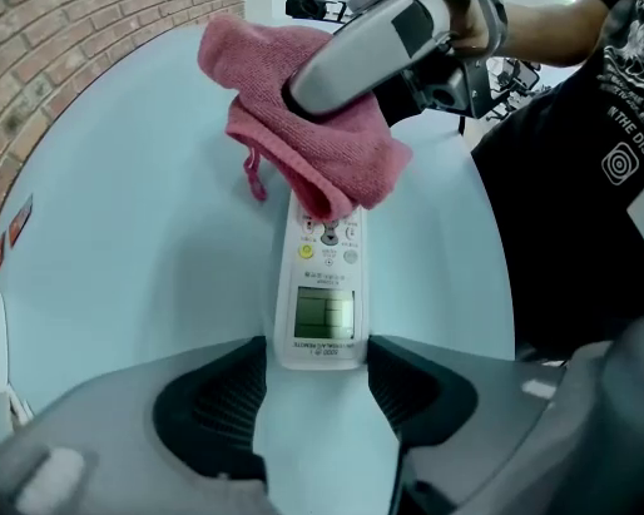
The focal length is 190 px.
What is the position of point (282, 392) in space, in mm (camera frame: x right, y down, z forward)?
(-23, 81, 99)

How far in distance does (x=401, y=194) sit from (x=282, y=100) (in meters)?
0.123

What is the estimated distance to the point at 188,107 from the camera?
0.483 feet

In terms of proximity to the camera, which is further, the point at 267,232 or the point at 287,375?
the point at 267,232

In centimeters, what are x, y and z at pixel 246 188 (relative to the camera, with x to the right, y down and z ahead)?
(-5.7, -5.1, 12.9)

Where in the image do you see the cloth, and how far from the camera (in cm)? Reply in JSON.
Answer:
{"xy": [306, 129], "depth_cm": 7.1}

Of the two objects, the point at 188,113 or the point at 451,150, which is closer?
the point at 188,113

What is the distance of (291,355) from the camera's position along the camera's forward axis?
0.099 metres

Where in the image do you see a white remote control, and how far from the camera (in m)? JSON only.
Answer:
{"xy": [320, 293], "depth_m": 0.098}

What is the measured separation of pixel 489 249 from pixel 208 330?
248mm

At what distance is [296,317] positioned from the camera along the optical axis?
9.5 cm

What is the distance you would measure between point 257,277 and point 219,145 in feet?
0.404

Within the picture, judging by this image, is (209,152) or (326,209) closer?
(326,209)

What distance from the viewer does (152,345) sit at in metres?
0.090

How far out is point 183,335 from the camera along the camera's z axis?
0.097 metres

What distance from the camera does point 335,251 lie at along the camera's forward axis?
0.346 ft

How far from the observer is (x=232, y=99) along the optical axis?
0.517 feet

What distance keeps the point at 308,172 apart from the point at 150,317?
13.2 centimetres

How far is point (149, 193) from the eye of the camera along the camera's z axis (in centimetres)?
11.5
